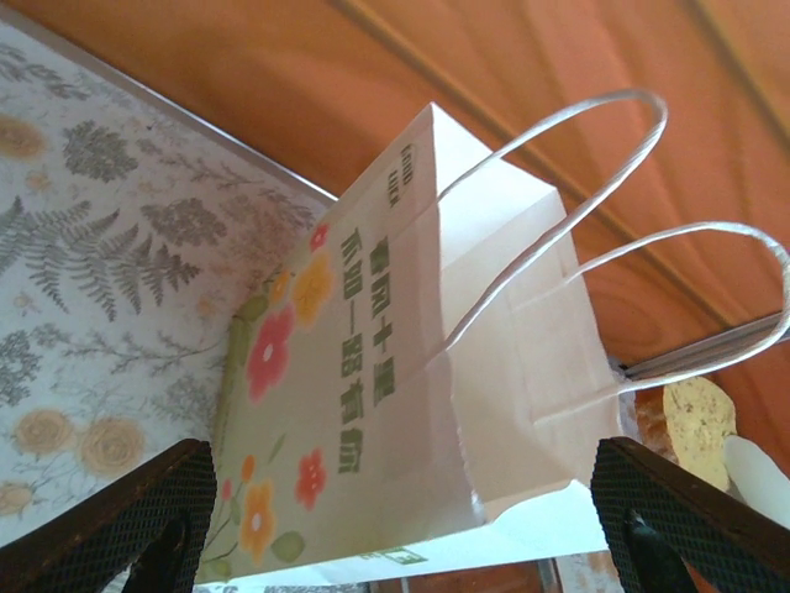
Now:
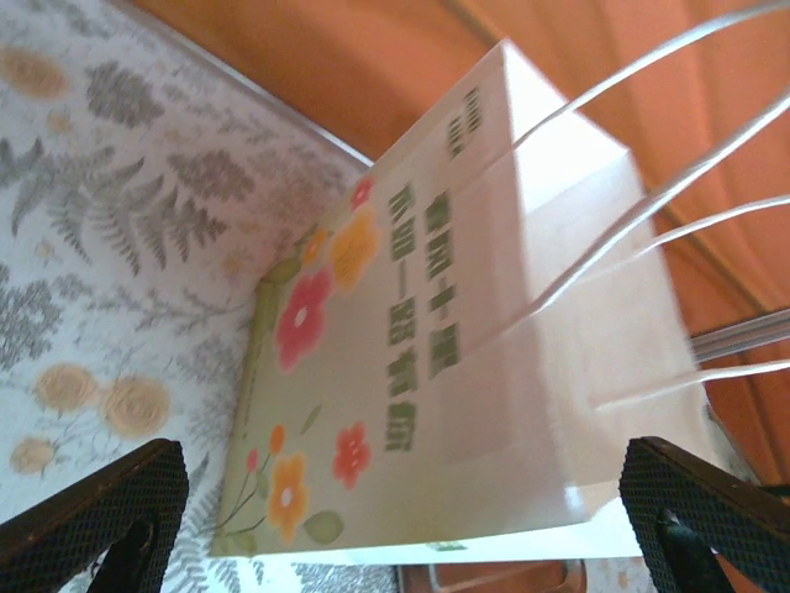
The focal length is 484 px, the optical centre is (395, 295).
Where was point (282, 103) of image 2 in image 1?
[252, 149]
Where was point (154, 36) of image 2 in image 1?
[129, 95]
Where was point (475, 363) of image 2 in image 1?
[405, 394]
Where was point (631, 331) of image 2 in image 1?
[563, 356]
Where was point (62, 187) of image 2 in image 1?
[40, 241]
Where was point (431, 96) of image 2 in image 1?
[393, 139]
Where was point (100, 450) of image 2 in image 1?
[77, 490]
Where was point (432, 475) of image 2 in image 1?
[371, 496]
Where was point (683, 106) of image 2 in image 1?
[627, 140]
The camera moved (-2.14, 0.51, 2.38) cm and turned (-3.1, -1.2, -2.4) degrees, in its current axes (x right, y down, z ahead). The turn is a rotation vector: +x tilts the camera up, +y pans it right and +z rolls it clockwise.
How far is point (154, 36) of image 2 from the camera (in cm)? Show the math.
Same point in image 1: (129, 95)
Lens distortion: small
Without the rotation = (129, 95) rotated by (3.1, 1.2, 2.4) degrees = (145, 55)
Shift in y = 55 - 36 = 19 px
Pixels from centre = 55 - 295 = -240 px
Depth = (focal length × move down - pixels from centre × move ahead) / shift = (484 × 0.51 - (-240) × 2.38) / 19 = (246.84 - (-571.2)) / 19 = 818.04 / 19 = 43.1 cm
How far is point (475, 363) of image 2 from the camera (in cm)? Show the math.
Same point in image 1: (405, 394)
Lens distortion: small
Without the rotation = (405, 394) rotated by (3.1, 1.2, 2.4) degrees = (411, 368)
Shift in x = 411 - 475 = -64 px
Pixels from centre = 411 - 395 = 16 px
Depth = (focal length × move right - pixels from centre × move ahead) / shift = (484 × (-2.14) - 16 × 2.38) / (-64) = (-1035.76 - 38.08) / (-64) = -1073.84 / (-64) = 16.8 cm
